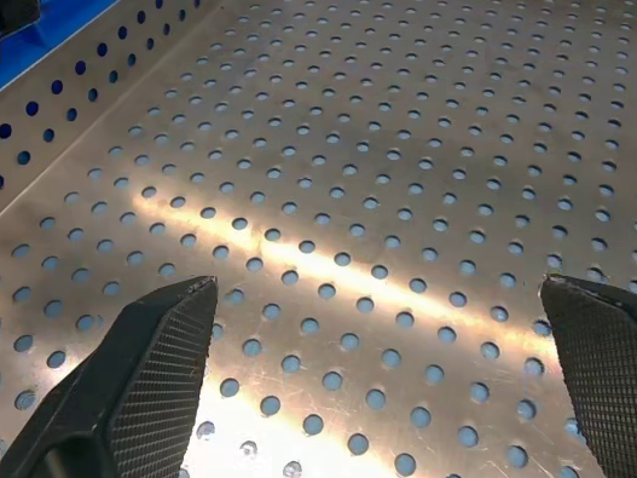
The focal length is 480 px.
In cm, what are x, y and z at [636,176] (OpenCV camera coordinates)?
(15.2, -3.0, 22.5)

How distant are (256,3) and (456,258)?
0.747ft

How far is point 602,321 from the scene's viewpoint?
0.264ft

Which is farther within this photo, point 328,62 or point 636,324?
point 328,62

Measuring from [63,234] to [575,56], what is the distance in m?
0.295

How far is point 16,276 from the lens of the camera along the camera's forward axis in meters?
0.199

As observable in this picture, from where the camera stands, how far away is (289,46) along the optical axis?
29.0 centimetres

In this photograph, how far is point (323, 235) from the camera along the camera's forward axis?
20.9 centimetres

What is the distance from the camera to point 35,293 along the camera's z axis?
0.195 metres

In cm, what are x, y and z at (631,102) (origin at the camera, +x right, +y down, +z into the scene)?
(17.0, -7.4, 25.5)

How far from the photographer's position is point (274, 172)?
23.3 cm

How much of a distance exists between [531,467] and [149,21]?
0.278 metres

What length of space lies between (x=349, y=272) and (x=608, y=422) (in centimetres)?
12.5

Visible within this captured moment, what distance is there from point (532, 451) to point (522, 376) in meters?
0.025

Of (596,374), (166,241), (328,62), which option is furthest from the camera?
(328,62)

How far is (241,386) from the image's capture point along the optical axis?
170 millimetres

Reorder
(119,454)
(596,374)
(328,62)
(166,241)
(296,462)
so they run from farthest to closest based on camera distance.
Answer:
(328,62) > (166,241) > (296,462) > (596,374) > (119,454)

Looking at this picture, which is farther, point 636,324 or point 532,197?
point 532,197

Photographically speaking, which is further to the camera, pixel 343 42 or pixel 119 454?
pixel 343 42

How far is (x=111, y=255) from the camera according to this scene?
205mm

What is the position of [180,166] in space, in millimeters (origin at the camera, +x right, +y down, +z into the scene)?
(-68, -36, 234)

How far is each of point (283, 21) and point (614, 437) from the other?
0.296 metres

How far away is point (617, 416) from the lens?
76 millimetres
